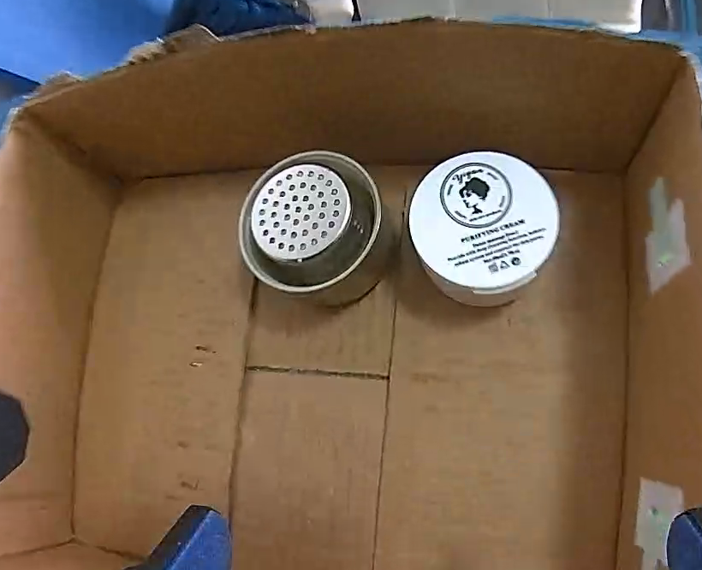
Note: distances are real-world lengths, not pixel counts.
The direct distance between the spot at pixel (359, 368) and the spot at pixel (615, 267) works out to 140mm.
The camera sees the spot at pixel (615, 267) at a depth of 242mm.
The spot at pixel (359, 368) is at a depth of 266mm.
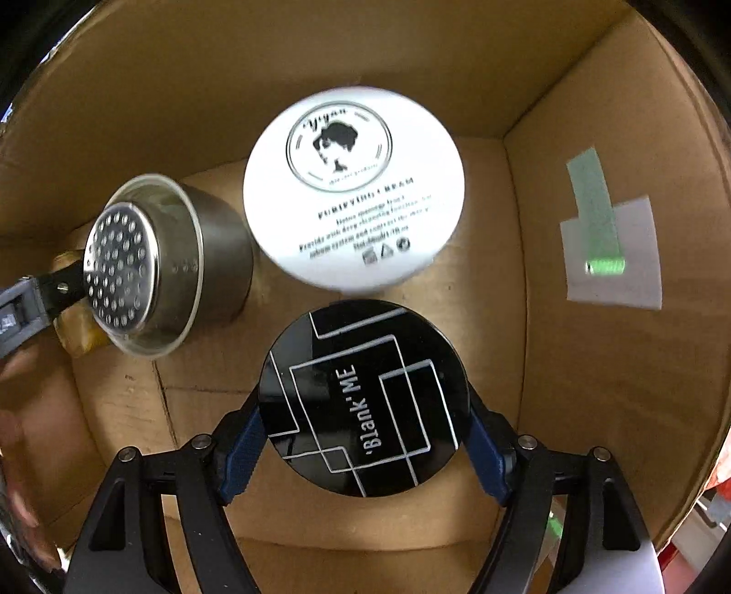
The direct distance between the spot at pixel (540, 250) and the spot at pixel (152, 405) works out to 219mm.
The camera sees the spot at pixel (540, 250) at a depth of 95mm.
The spot at pixel (471, 498) is at a depth of 124mm.
